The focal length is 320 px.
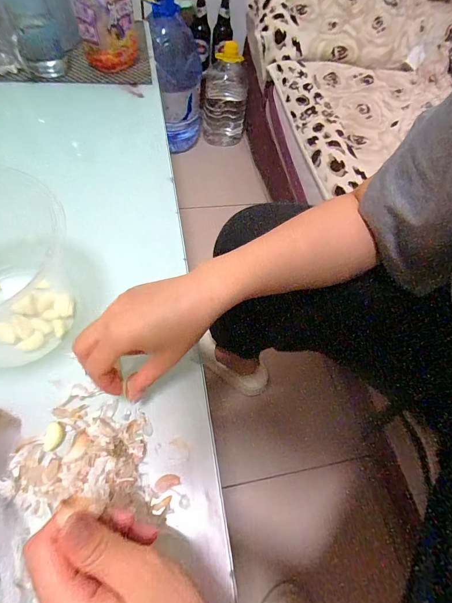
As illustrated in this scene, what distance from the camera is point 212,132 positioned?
1221 mm

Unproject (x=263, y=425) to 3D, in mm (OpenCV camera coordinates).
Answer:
(87, 288, 777)

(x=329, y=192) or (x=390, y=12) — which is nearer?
(x=329, y=192)

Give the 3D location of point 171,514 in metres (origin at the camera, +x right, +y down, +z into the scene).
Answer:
(-0.046, 0.176, 0.279)

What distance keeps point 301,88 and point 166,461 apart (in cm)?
89.2

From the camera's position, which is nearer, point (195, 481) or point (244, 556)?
point (195, 481)

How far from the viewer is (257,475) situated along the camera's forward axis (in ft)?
2.373

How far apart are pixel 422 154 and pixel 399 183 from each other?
30mm

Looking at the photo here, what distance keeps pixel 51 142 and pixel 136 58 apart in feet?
0.815

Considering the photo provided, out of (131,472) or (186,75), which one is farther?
(186,75)

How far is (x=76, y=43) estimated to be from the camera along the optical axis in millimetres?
572

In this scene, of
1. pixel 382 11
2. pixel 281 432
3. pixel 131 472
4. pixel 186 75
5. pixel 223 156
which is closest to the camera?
pixel 131 472

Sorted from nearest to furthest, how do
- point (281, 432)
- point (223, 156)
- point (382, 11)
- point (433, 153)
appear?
point (433, 153) → point (281, 432) → point (382, 11) → point (223, 156)

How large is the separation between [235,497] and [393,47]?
1.271 m

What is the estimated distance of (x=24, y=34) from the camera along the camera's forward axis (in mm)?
501

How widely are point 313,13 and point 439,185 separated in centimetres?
96.7

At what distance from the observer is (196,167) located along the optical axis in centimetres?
135.0

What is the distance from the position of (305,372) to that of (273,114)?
0.762 m

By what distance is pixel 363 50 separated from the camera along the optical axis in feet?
2.977

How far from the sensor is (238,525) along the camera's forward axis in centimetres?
67.0

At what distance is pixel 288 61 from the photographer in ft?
2.804

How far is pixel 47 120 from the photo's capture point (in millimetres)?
613

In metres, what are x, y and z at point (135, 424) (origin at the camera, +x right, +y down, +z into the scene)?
(-0.085, 0.113, 0.305)
